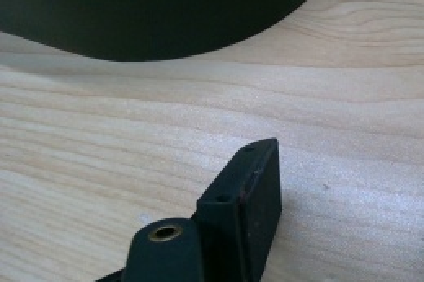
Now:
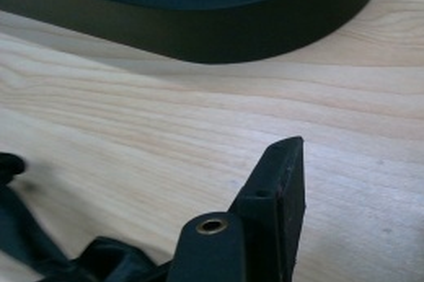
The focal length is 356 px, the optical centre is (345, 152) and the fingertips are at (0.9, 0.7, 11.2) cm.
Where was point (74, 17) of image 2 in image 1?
out of view
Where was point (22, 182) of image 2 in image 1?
out of view
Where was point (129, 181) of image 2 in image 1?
[3, 218]
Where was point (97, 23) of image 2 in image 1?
out of view
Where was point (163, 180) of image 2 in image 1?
[51, 215]
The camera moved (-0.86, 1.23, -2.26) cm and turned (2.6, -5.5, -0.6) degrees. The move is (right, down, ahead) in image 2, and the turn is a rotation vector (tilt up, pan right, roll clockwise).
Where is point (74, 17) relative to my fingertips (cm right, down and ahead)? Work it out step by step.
In image 1: out of view, so can't triangulate
Depth: about 17.5 cm
Right of the camera: about -13.5 cm
Down from the camera: about -6.8 cm
From the fingertips = (right, down, depth) - fingertips = (-13.5, -6.8, 17.5) - (0.9, 0.7, 11.2) = (-14.4, -7.5, 6.3) cm
If I closed now, would that point be between the fingertips? no
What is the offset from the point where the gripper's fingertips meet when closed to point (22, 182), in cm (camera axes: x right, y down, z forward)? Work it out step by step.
In image 1: out of view, so can't triangulate
Depth: about 14.0 cm
Right of the camera = (x - centre x) * depth / focal length = (22 - 345) * 14.0 / 356 = -12.7 cm
Down from the camera = (y - centre y) * depth / focal length = (182 - 152) * 14.0 / 356 = 1.2 cm
From the fingertips = (right, down, depth) - fingertips = (-12.7, 1.2, 14.0) - (0.9, 0.7, 11.2) = (-13.6, 0.5, 2.8) cm
If I closed now, would that point be between the fingertips? no
